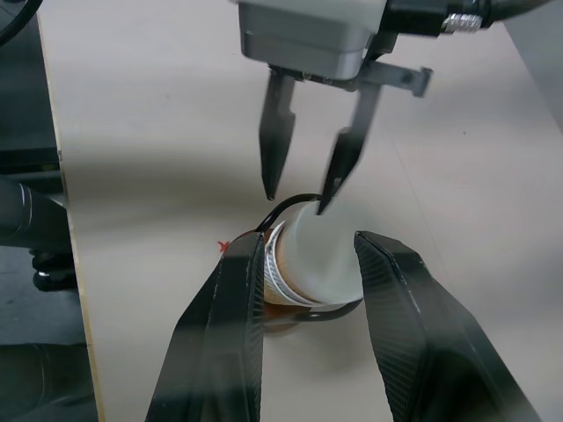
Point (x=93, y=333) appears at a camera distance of 30 cm.
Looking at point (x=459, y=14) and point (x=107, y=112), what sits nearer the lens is point (x=459, y=14).
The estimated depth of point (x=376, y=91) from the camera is 17 cm.
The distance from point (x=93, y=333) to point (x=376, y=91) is 29 cm.
